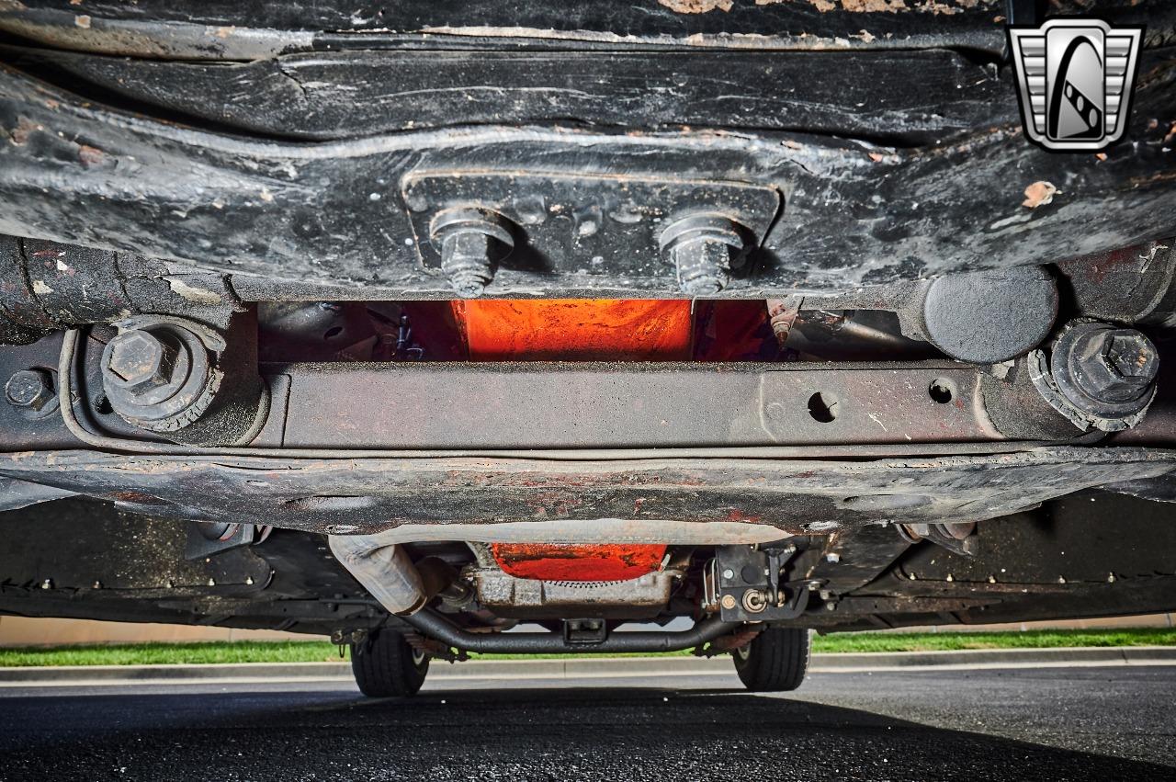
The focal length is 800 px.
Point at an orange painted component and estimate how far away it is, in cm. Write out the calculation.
Position in the image: (575, 329)
Edges: (457, 323), (691, 332)
Apparent span = sqrt((691 - 457)^2 + (332 - 323)^2) = 234 px
Physical span ≈ 16.8 cm
Depth = focal length * physical span / apparent span = 800 * 16.8 / 234 = 57.4 cm
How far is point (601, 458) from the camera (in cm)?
51.3
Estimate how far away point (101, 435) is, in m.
0.516
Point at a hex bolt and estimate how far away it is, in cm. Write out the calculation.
Position in the image: (1104, 369)
Edges: (1053, 352), (1151, 385)
Apparent span = sqrt((1151 - 1053)^2 + (385 - 352)^2) = 103 px
Physical span ≈ 6.2 cm
Depth = focal length * physical span / apparent span = 800 * 6.2 / 103 = 48.2 cm
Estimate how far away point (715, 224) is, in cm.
39.0
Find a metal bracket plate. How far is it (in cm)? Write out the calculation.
Position in the image: (584, 217)
Edges: (408, 213), (775, 217)
Apparent span = sqrt((775 - 408)^2 + (217 - 213)^2) = 367 px
Physical span ≈ 17.6 cm
Depth = focal length * physical span / apparent span = 800 * 17.6 / 367 = 38.4 cm
